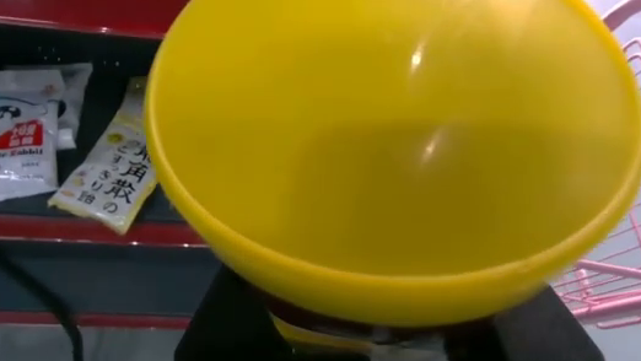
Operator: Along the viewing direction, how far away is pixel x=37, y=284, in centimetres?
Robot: 92.4 centimetres
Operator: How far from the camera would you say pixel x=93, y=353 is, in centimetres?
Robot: 93.3 centimetres
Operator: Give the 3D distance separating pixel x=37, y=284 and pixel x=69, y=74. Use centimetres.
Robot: 49.9 centimetres
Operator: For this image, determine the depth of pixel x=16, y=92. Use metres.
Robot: 0.662 metres
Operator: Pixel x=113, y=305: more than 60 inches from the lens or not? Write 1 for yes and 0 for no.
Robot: 0
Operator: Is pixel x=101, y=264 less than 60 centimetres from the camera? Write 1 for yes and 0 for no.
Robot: 0
